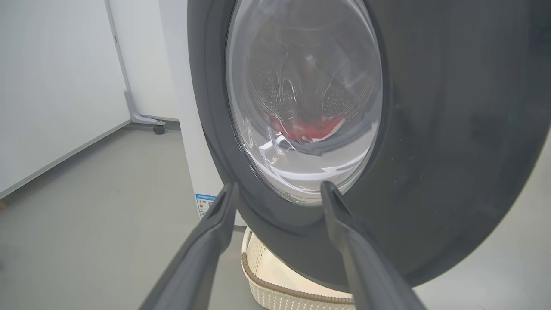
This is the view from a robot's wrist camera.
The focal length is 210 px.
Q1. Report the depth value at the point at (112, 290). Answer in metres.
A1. 0.450 metres

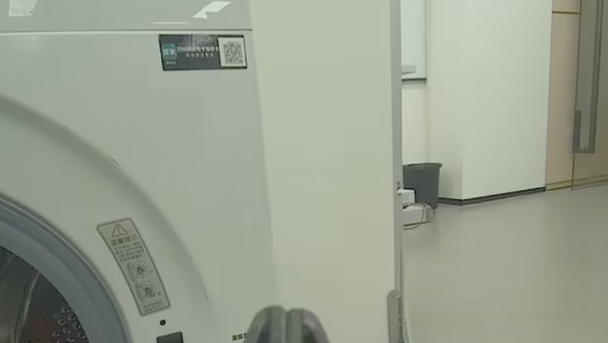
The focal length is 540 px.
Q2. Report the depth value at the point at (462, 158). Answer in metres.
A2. 2.832 metres

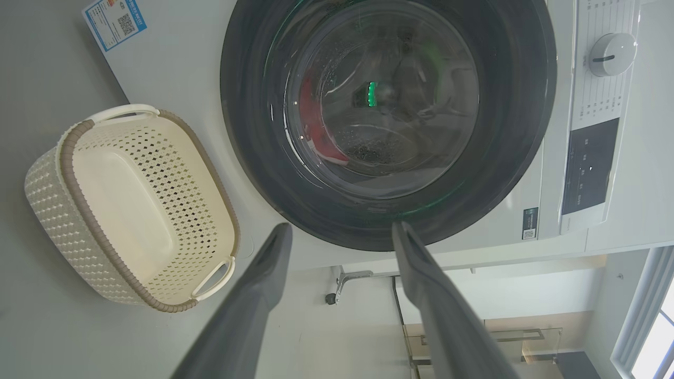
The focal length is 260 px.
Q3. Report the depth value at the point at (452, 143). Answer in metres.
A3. 0.383 metres

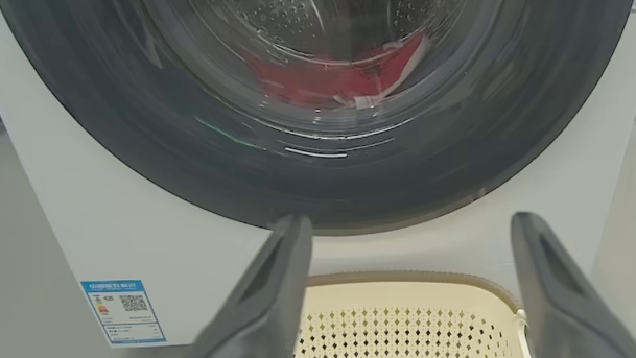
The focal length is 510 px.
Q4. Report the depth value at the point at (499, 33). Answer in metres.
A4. 0.389 metres

